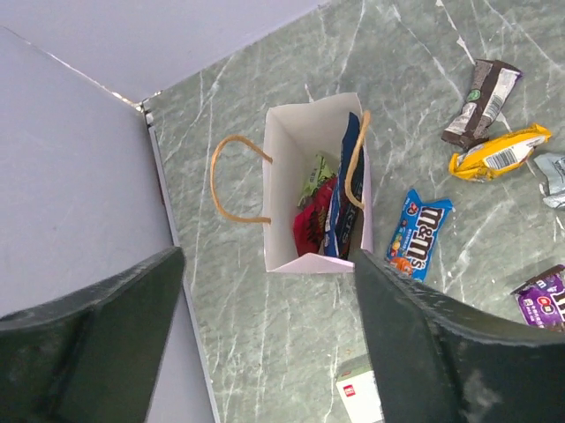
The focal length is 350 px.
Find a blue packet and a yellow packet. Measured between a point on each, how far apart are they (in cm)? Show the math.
Blue packet: at (420, 222), depth ≈ 42.7 cm
Yellow packet: at (497, 156), depth ≈ 40.3 cm
Offset across the image ≈ 11.4 cm
Depth offset = 42.7 - 40.3 = 2.4 cm
Total distance = sqrt(offset across the image^2 + depth offset^2) = sqrt(11.4^2 + 2.4^2) = 11.6 cm
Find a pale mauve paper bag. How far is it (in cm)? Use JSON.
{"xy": [301, 131], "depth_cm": 36.4}
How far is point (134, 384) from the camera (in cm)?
10.1
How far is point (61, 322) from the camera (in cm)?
7.0
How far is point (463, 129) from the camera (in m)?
0.43
